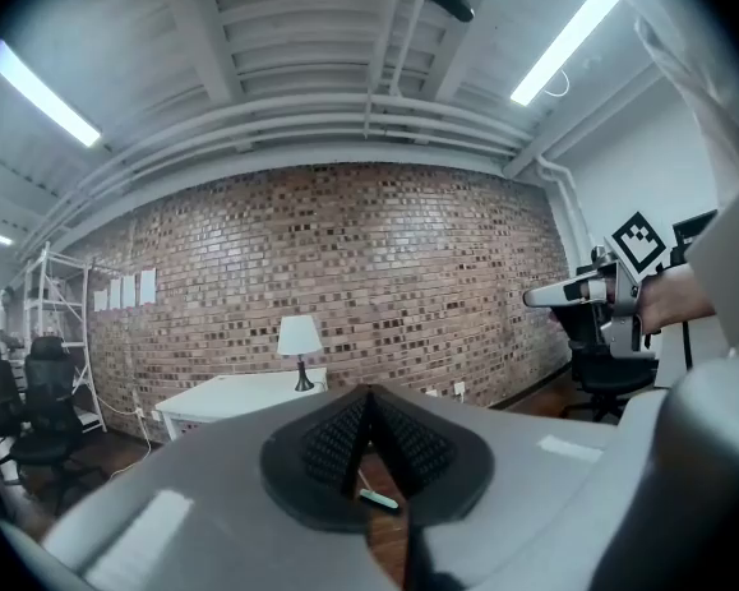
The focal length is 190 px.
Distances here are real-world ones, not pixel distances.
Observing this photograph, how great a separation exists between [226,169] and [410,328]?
2.11m

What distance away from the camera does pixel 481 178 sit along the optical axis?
1697mm

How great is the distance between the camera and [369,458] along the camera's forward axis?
1.18 metres

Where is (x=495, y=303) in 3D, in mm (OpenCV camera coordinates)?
(1125, 74, 1537)

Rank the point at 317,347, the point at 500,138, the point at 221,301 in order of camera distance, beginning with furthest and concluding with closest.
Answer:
the point at 500,138
the point at 221,301
the point at 317,347

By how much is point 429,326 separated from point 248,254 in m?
1.46

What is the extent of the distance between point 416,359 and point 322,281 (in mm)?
894

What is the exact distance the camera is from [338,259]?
135.9 cm

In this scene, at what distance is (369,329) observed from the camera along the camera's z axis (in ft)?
4.40

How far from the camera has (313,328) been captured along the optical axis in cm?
90.0

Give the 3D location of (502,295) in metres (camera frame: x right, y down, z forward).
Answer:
(1.213, 0.007, 1.558)

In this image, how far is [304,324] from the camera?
858mm

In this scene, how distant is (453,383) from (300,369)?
118.3 cm

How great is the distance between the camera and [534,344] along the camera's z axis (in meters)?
1.57

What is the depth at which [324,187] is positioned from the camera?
1.41 meters

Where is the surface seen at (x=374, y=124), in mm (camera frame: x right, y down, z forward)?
(52, -1493, 1329)

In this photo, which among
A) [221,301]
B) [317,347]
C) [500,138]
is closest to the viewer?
[317,347]

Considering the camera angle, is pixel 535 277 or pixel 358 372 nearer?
pixel 358 372

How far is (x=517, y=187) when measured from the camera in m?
1.79

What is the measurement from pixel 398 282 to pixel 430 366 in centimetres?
68.7

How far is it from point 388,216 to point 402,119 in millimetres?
821

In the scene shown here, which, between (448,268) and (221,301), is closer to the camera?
(221,301)

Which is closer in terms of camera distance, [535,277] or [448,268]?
[448,268]
